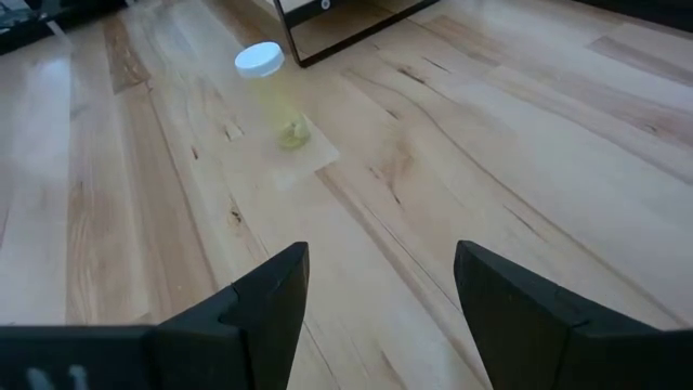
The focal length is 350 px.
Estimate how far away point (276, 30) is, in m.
0.357
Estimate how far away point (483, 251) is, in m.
0.097
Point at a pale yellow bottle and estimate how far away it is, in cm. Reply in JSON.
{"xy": [261, 59], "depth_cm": 18.9}
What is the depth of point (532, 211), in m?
0.167
